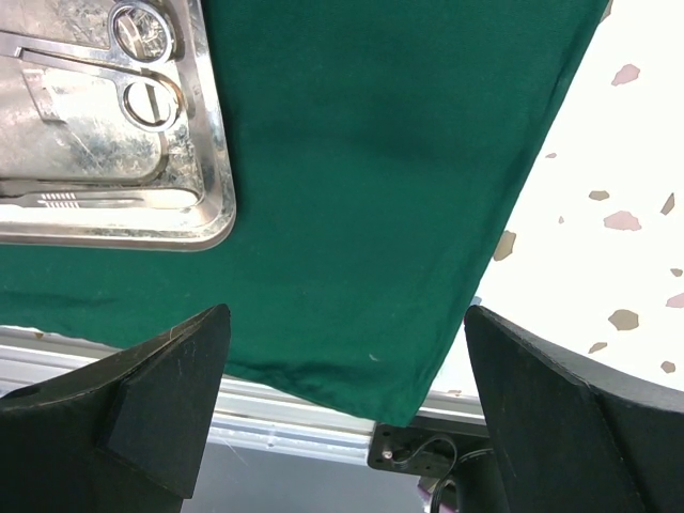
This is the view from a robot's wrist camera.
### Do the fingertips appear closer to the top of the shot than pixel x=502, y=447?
yes

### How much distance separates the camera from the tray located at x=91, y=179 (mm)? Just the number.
229

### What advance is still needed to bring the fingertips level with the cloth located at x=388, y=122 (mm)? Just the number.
96

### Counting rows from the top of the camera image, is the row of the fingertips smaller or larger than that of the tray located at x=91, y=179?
larger

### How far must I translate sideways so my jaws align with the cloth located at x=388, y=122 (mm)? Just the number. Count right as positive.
19

